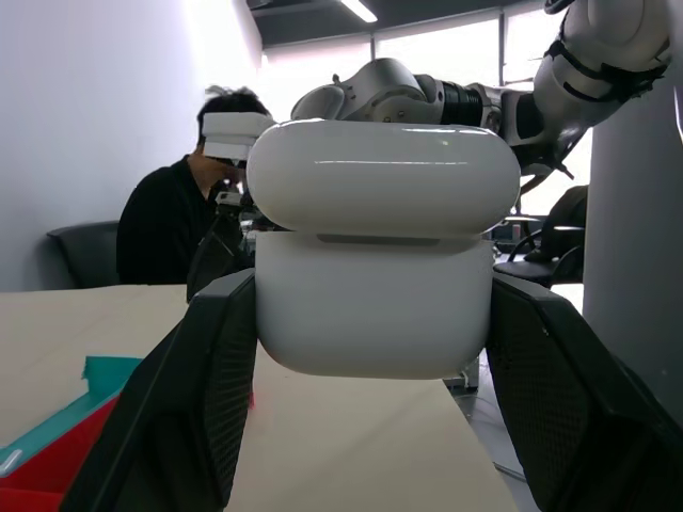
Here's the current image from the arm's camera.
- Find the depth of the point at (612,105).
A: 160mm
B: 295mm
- B
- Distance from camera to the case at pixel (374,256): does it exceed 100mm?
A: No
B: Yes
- A
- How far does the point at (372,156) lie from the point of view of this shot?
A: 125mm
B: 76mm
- B
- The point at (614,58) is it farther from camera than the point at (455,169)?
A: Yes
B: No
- A
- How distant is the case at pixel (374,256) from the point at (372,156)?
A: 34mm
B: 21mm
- B
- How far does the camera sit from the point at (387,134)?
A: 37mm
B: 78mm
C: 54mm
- B
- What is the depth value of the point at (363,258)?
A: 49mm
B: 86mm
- B
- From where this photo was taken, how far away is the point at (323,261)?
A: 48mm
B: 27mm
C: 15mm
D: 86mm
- D
